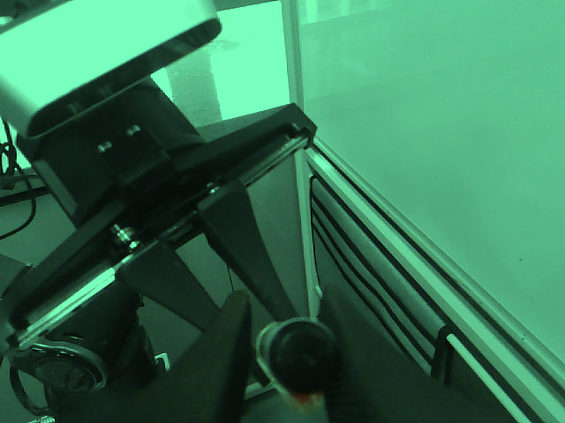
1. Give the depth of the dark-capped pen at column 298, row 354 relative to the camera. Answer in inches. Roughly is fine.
3
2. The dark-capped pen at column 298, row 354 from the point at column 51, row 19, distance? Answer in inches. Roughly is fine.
5
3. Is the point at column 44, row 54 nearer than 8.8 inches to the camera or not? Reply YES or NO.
YES.
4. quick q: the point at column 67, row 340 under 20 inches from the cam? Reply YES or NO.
YES.
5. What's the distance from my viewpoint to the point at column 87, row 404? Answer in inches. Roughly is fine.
14
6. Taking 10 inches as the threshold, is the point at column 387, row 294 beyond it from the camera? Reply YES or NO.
YES.
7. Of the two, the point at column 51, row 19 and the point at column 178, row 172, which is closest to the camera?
point at column 51, row 19
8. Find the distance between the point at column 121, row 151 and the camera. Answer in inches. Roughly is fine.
7
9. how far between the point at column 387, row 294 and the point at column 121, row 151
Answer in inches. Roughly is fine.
19
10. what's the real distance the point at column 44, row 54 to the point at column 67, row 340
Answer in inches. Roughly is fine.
11
